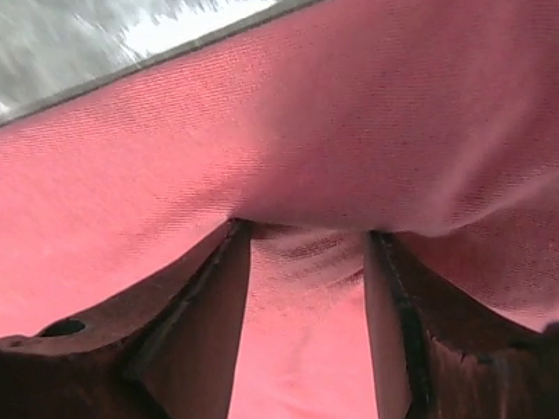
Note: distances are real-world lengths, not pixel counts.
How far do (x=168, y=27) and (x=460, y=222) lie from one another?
0.273 feet

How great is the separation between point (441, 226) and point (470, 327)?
0.062m

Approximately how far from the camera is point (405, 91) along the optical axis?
114mm

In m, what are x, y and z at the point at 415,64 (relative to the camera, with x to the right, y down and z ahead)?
(0.028, -0.030, 0.110)

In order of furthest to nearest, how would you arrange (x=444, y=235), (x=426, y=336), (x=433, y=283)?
(x=444, y=235) > (x=433, y=283) > (x=426, y=336)

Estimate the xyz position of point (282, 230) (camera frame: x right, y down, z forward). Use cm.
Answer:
(0.1, 0.6, 15.2)

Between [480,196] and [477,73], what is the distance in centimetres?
3.2

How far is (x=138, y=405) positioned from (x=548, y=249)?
0.105 meters

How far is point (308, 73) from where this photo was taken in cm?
11.8

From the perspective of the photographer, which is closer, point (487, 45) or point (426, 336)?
point (426, 336)

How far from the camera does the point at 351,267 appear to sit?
0.160 metres

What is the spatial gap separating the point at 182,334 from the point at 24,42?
0.092m

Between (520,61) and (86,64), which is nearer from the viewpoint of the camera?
(520,61)

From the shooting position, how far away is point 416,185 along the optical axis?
127 millimetres

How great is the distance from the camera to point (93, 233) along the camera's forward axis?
6.62 inches

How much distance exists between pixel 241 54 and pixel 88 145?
0.177ft

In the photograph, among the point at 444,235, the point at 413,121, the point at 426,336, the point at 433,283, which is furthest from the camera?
the point at 444,235

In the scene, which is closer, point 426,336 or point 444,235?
point 426,336

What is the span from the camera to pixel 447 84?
111 mm

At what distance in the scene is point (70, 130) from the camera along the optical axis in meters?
0.148

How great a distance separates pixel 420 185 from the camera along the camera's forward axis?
0.417 feet

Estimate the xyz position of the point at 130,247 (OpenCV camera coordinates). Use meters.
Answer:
(-0.044, 0.011, 0.169)

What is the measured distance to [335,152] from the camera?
0.129 m
